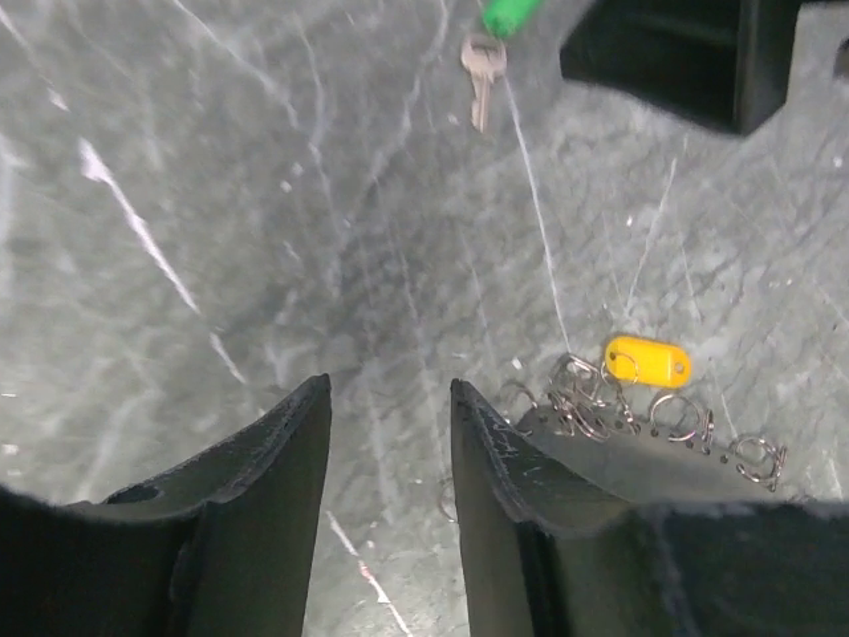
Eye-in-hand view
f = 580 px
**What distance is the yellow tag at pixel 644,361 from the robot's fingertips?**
~18.6 centimetres

